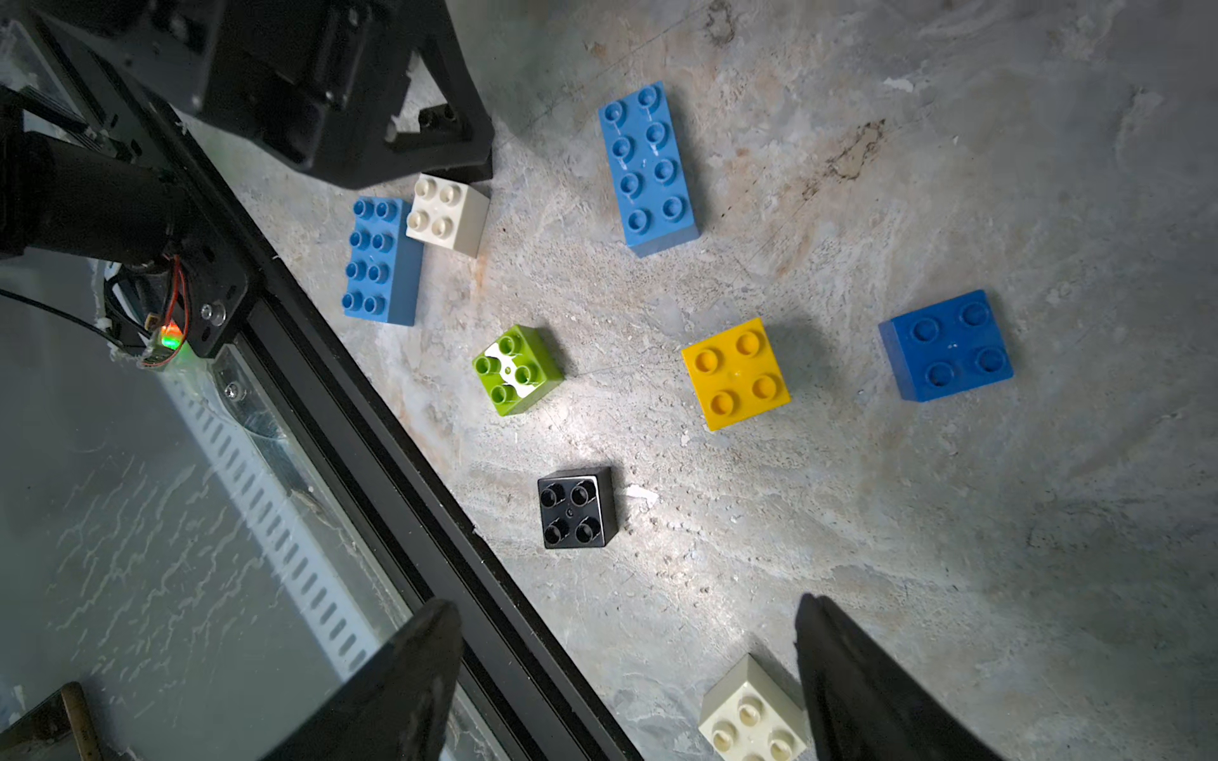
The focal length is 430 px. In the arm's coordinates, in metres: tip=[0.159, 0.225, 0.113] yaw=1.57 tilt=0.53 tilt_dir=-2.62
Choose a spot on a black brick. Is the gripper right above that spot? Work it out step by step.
Black brick: pixel (574, 508)
Where the gripper would land: (688, 488)
Offset right in the image ~ -0.051 m
Offset up in the image ~ -0.009 m
Image right, in the arm's axes = (cos(yaw), sin(yaw)) = (cos(1.57), sin(1.57)) = (0.001, 1.000)
Image up, in the arm's axes = (-sin(yaw), cos(yaw)) = (-1.000, 0.001)
Move = offset right * image right + offset up * image up = -0.051 * (0.001, 1.000) + (-0.009) * (-1.000, 0.001) = (0.009, -0.051) m
Goal = tip + move = (0.159, 0.225) + (0.009, -0.051) = (0.168, 0.174) m
Distance to move = sqrt(0.009**2 + (-0.051)**2) = 0.052 m
Lined up (within 0.02 m)? 0.052 >= 0.02, so no
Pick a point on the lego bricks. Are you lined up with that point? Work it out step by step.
Lego bricks: pixel (734, 375)
Where the gripper would land: (688, 488)
Offset right in the image ~ 0.021 m
Offset up in the image ~ 0.050 m
Image right, in the arm's axes = (cos(yaw), sin(yaw)) = (cos(1.57), sin(1.57)) = (0.001, 1.000)
Image up, in the arm's axes = (-sin(yaw), cos(yaw)) = (-1.000, 0.001)
Move = offset right * image right + offset up * image up = 0.021 * (0.001, 1.000) + 0.050 * (-1.000, 0.001) = (-0.050, 0.021) m
Goal = tip + move = (0.159, 0.225) + (-0.050, 0.021) = (0.109, 0.246) m
Distance to move = sqrt((-0.050)**2 + 0.021**2) = 0.054 m
Lined up (within 0.02 m)? 0.054 >= 0.02, so no
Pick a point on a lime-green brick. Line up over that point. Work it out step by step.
Lime-green brick: pixel (516, 369)
Where the gripper would land: (688, 488)
Offset right in the image ~ -0.078 m
Offset up in the image ~ 0.051 m
Image right, in the arm's axes = (cos(yaw), sin(yaw)) = (cos(1.57), sin(1.57)) = (0.001, 1.000)
Image up, in the arm's axes = (-sin(yaw), cos(yaw)) = (-1.000, 0.001)
Move = offset right * image right + offset up * image up = -0.078 * (0.001, 1.000) + 0.051 * (-1.000, 0.001) = (-0.051, -0.078) m
Goal = tip + move = (0.159, 0.225) + (-0.051, -0.078) = (0.108, 0.147) m
Distance to move = sqrt((-0.051)**2 + (-0.078)**2) = 0.093 m
Lined up before the move (within 0.02 m)? 0.093 >= 0.02, so no
